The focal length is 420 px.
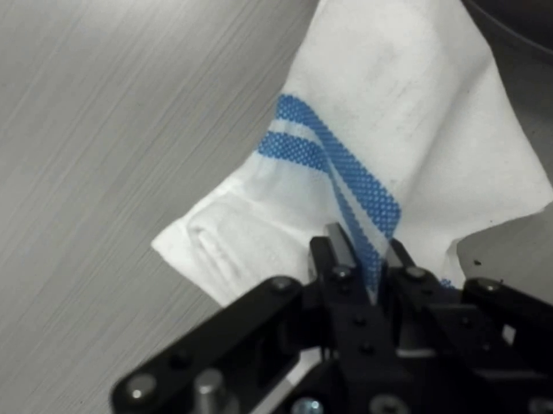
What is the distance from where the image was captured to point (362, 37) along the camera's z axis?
145mm

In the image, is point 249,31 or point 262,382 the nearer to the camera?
point 262,382

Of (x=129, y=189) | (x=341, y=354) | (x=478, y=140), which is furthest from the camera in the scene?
(x=129, y=189)

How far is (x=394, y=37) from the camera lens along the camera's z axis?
5.54 inches

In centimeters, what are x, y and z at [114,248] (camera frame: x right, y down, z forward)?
(-10.9, 2.8, 28.4)

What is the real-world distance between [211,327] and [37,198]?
222 mm

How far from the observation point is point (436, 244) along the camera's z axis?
0.564ft

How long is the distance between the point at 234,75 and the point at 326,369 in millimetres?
194

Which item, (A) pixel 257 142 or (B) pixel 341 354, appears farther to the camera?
(A) pixel 257 142

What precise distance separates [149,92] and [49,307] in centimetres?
17.0

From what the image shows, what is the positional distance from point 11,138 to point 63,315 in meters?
0.13

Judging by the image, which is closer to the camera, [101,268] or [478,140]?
[478,140]

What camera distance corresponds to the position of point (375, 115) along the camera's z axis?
144 mm

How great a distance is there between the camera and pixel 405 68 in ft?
0.46

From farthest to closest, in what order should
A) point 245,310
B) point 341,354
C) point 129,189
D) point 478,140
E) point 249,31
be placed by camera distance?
point 129,189
point 249,31
point 478,140
point 245,310
point 341,354

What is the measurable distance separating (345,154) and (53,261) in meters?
0.23

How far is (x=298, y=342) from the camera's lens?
12.3 centimetres

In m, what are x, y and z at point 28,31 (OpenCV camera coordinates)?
(-0.142, -0.100, 0.242)

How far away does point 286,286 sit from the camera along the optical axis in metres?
0.12

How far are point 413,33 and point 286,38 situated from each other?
0.12m

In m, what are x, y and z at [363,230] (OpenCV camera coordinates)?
(0.030, 0.008, 0.143)

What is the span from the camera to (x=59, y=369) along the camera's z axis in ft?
1.03

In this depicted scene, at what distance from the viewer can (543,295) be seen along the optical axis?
278 millimetres
